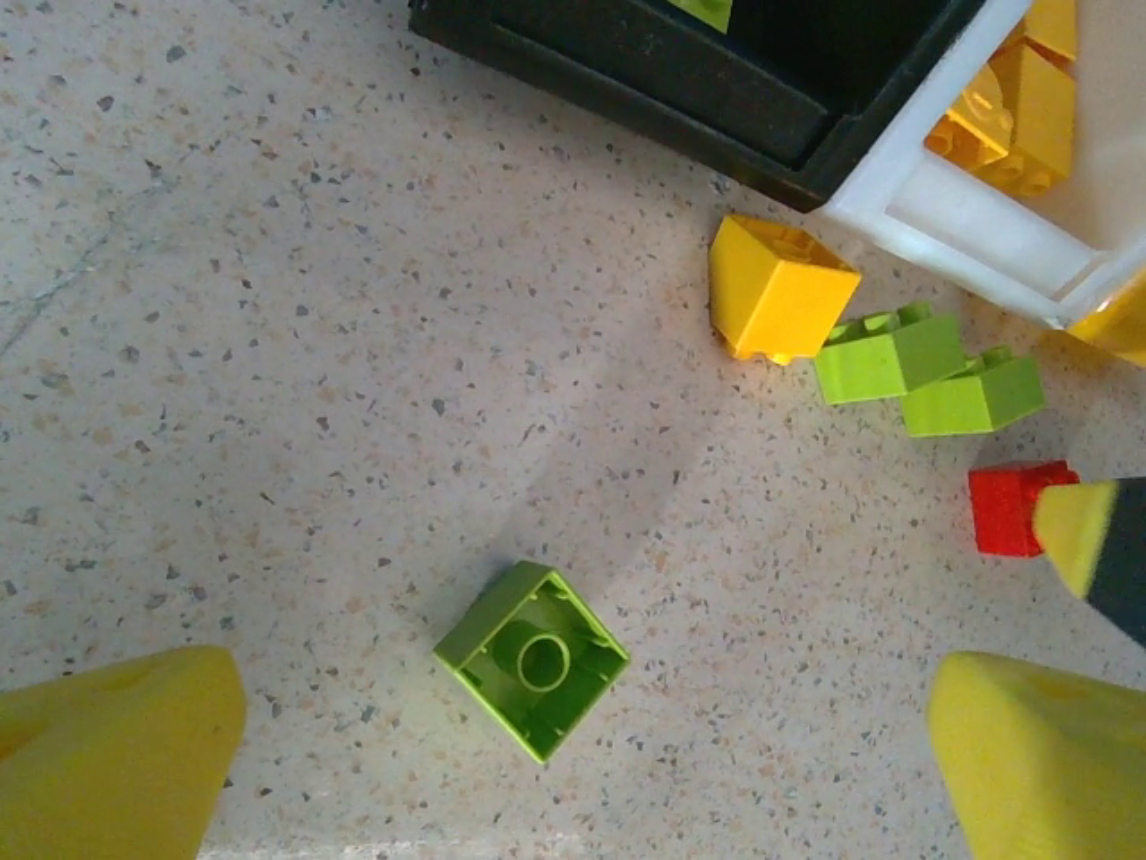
For the yellow lego at (x=779, y=287), is its width over 0.02 m?
A. No
B. Yes
Answer: B
Quick check: how far is the black bin at (x=627, y=63) from the red lego at (x=1021, y=507)?
A. 0.132 m
B. 0.205 m
Answer: B
Give an estimate of the distance between the yellow lego at (x=779, y=287) and the upturned green lego at (x=532, y=660).
A. 0.041 m
B. 0.083 m
C. 0.118 m
D. 0.059 m
Answer: C
Need to know the nearer one: the yellow lego at (x=779, y=287) or the black bin.
A. the black bin
B. the yellow lego
Answer: A
